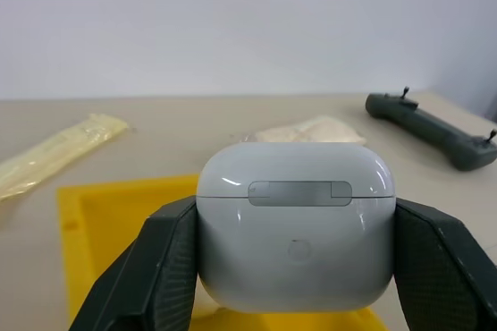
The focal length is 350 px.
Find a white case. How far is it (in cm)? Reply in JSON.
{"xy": [296, 227], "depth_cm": 8.6}
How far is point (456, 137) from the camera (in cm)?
52.6
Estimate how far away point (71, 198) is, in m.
0.210
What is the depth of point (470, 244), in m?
0.067
